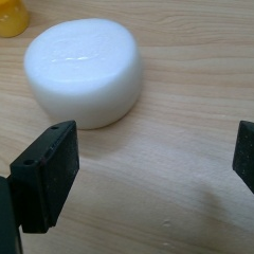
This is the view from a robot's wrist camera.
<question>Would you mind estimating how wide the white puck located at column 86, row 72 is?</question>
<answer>2.3 inches.</answer>
